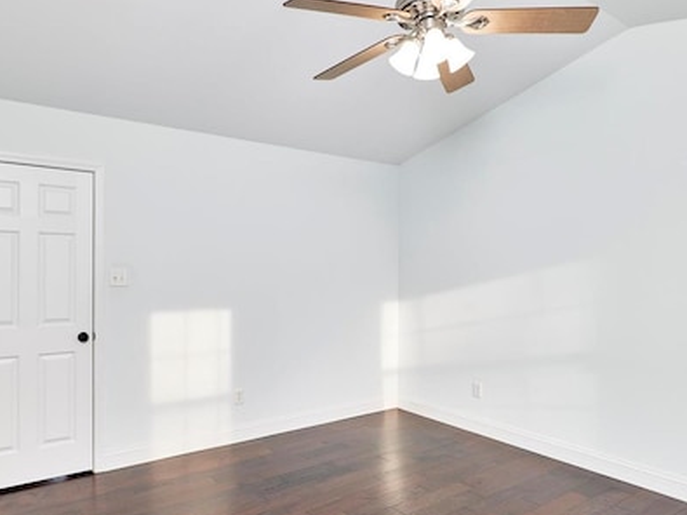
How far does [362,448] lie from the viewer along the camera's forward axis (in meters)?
3.77

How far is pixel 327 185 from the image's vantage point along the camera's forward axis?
176 inches

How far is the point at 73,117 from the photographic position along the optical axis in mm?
3241

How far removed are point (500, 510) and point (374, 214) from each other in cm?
278

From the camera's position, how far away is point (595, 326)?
3423 mm

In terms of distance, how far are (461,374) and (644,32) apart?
273 centimetres

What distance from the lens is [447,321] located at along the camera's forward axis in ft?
14.5

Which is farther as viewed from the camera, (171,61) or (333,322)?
(333,322)

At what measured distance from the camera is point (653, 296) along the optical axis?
3.15m

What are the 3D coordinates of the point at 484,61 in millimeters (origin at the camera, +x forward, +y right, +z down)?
(3427, 921, -1278)

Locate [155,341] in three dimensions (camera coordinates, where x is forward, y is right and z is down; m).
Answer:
(3.49, -1.32, 0.60)

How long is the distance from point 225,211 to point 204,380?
128cm

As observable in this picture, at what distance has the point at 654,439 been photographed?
10.2ft

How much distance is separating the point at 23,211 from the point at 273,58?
1795 mm

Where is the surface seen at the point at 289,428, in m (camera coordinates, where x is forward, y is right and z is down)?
(4.12, -0.45, 1.43)

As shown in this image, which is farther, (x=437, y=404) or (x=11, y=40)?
(x=437, y=404)

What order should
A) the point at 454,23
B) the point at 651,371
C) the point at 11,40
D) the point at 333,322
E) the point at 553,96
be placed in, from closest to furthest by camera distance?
the point at 454,23, the point at 11,40, the point at 651,371, the point at 553,96, the point at 333,322

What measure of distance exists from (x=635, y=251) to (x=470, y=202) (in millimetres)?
1361

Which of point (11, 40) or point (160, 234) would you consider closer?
point (11, 40)

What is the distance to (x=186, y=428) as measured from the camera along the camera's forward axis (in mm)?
3614

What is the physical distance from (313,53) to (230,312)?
6.37ft

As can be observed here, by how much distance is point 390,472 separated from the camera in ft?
10.9

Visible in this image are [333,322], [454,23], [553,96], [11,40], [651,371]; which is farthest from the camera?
[333,322]
